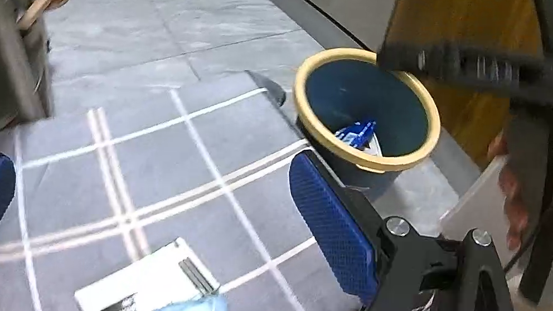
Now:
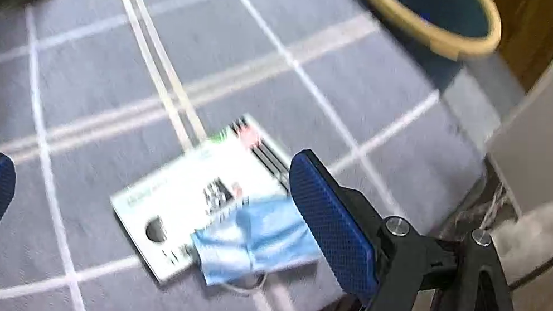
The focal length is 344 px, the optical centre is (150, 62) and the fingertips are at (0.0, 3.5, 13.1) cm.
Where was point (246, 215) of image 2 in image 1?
out of view
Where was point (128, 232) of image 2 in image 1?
out of view
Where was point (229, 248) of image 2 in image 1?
out of view
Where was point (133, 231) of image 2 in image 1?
out of view
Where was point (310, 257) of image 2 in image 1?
out of view
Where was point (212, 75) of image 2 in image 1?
[157, 202]
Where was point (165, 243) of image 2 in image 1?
out of view
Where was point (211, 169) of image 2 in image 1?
[147, 277]
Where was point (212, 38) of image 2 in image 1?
[162, 168]
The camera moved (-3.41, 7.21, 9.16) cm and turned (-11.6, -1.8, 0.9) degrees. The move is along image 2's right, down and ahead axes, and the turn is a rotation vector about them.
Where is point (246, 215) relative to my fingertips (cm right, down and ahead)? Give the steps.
Same point in image 1: out of view, so can't triangulate
Depth by eye ≈ 18.0 cm
Right of the camera ≈ 5.6 cm
Down from the camera ≈ 8.9 cm
Offset = (right, down, depth) - fingertips = (5.6, 8.9, 18.0) - (0.0, 3.5, 13.1) = (5.6, 5.4, 4.9) cm
Between the fingers? no
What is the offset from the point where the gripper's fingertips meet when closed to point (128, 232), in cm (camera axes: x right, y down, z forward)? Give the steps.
Same point in image 1: out of view, so can't triangulate
Depth by eye ≈ 21.2 cm
Right of the camera ≈ -1.5 cm
Down from the camera ≈ 11.5 cm
Offset = (right, down, depth) - fingertips = (-1.5, 11.5, 21.2) - (0.0, 3.5, 13.1) = (-1.5, 8.0, 8.1) cm
Between the fingers? no
